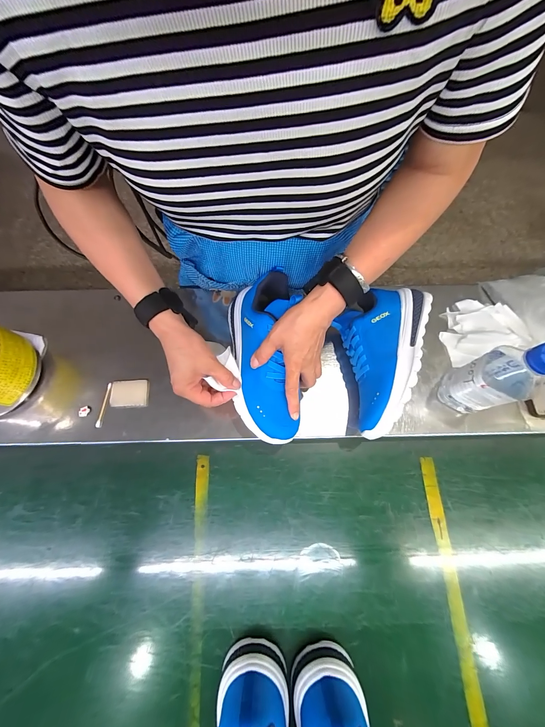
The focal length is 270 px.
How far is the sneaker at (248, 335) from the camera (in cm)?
37.2
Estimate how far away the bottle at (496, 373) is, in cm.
35.7
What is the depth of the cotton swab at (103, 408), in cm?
41.9
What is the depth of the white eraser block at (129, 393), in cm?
42.4
